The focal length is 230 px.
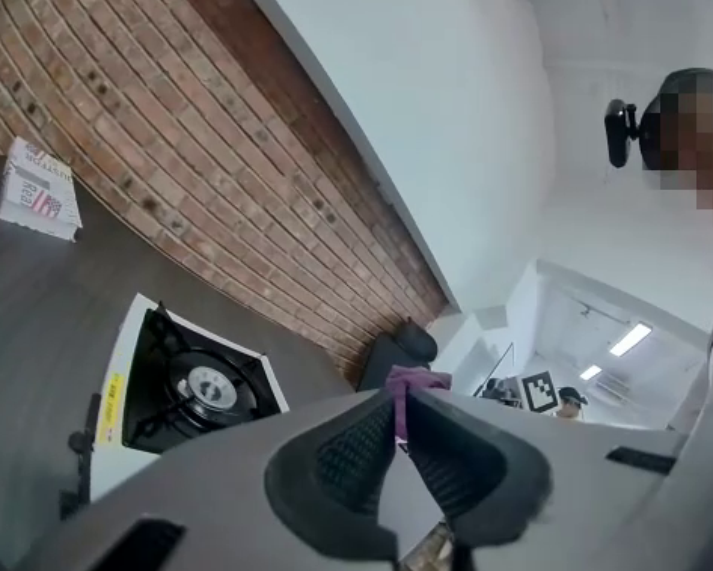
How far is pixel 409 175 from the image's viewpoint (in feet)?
2.53

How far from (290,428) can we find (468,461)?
62mm

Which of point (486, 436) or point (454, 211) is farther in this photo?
point (454, 211)

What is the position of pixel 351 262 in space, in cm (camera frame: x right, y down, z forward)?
(-2.0, -9.7, 97.5)

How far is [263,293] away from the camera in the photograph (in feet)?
2.69

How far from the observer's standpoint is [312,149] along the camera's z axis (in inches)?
27.45

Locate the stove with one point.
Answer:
(189, 389)

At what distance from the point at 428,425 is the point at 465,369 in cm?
210.0

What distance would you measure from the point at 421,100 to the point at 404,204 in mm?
393

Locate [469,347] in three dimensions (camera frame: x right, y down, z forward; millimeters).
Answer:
(884, 503, 1635)

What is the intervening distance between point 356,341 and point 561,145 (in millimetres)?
2289

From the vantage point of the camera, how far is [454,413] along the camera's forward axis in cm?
7.3

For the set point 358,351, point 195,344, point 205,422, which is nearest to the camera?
point 205,422

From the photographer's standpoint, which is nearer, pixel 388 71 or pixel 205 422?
pixel 205 422

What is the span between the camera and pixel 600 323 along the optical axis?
2.23 m

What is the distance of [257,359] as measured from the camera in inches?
16.26

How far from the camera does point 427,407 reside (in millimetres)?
85

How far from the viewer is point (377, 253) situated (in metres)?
1.03
